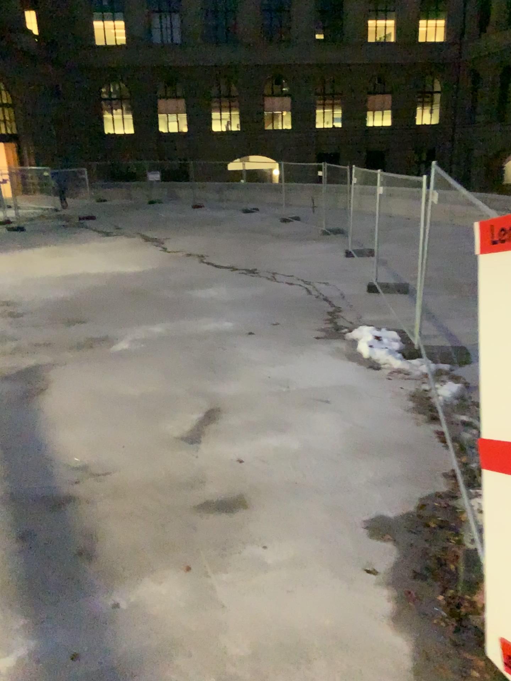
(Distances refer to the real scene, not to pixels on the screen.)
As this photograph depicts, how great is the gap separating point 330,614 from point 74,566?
1.55 m

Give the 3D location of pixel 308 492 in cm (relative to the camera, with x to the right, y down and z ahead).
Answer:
(39, 115, 409)

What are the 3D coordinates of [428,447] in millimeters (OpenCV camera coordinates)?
(1417, 927, 4613)

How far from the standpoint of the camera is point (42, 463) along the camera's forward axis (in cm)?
452

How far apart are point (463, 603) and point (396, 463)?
4.64ft

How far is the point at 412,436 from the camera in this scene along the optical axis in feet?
15.6

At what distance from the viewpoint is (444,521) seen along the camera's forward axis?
3.75 m

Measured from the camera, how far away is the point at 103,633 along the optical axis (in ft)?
9.76

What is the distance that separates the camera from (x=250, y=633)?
2963 mm

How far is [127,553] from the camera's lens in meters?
3.54

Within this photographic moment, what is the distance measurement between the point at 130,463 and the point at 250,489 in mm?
1022

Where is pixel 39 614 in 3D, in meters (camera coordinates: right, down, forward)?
(-1.17, 1.54, 3.10)

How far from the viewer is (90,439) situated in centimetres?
488

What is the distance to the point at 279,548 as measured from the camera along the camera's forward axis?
3.56 meters

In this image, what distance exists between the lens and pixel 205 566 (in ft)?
11.2

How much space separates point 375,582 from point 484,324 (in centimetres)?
164
